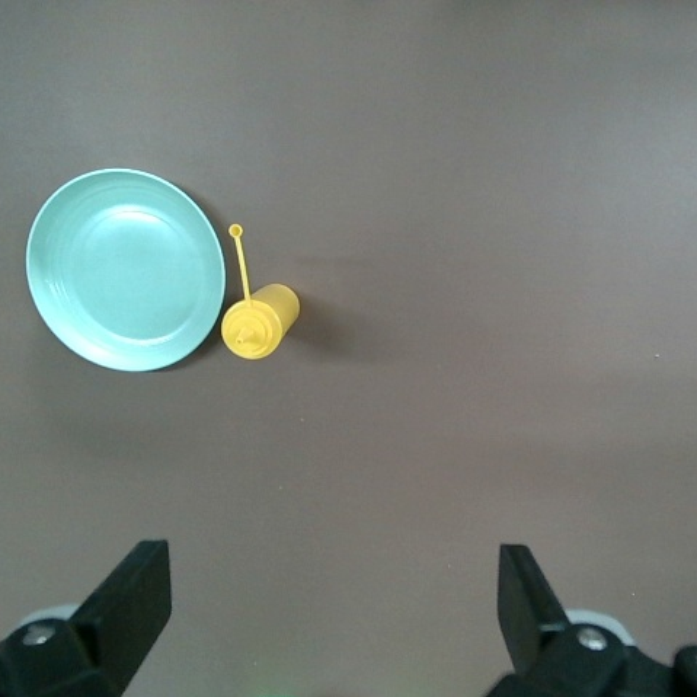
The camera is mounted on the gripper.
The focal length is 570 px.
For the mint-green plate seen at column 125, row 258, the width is 7.8 in.
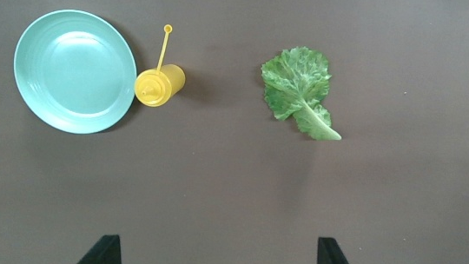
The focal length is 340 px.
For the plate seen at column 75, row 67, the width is 7.7 in.
